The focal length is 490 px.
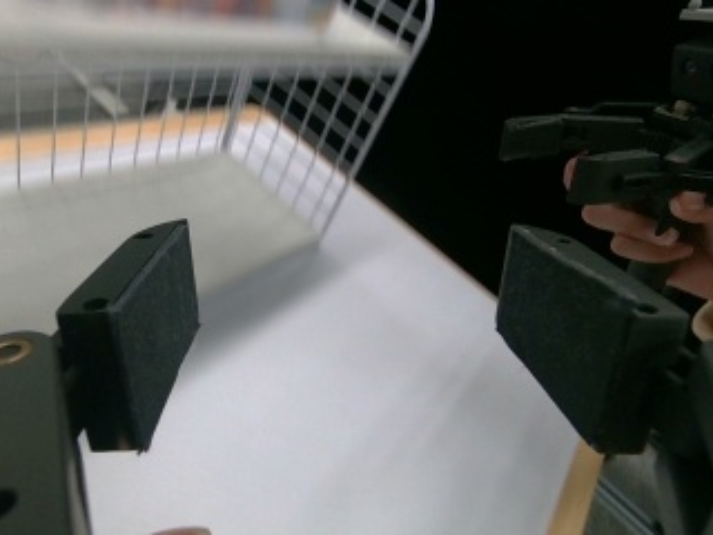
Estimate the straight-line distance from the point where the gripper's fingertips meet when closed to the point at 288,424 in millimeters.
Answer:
248

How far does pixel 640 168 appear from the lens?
24.8cm

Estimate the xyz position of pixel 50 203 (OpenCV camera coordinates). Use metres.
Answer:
(-0.238, -0.049, 0.356)

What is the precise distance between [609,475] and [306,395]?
4.748 feet

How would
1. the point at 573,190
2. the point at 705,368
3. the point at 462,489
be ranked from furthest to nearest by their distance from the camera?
the point at 462,489 > the point at 573,190 > the point at 705,368

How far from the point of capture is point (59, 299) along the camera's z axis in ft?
0.988

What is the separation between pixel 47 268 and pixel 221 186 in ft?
0.620

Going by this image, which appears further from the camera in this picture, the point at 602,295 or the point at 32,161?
the point at 32,161

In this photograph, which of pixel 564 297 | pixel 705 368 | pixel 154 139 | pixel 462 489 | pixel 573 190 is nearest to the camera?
pixel 705 368

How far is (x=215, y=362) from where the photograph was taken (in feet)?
1.095

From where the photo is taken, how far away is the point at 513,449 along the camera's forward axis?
1.334ft

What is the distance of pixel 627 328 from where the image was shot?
7.5 cm

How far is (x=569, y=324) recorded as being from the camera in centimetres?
8.8

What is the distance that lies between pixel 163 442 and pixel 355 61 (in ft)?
0.943

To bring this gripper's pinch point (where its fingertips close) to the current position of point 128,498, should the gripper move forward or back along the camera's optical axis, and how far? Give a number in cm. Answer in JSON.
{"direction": "forward", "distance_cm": 14.1}

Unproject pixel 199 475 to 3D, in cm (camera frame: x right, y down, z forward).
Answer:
(-9.2, 12.1, 27.3)

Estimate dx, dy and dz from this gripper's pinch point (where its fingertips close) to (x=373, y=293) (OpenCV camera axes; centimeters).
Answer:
(1.9, 2.9, 36.3)

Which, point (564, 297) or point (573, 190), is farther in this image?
point (573, 190)

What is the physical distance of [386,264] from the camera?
51.7 centimetres

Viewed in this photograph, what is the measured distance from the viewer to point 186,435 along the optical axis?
28.7 cm

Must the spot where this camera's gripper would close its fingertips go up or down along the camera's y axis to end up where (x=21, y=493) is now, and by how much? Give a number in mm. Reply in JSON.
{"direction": "down", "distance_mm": 25}

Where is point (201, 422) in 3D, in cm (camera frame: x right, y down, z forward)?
(-9.8, 9.8, 29.8)

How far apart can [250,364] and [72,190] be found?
20.7 cm

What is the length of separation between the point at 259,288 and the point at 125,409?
34.0 cm

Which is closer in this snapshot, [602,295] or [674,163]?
[602,295]

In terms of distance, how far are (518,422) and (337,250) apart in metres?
0.229

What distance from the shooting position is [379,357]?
41.3cm
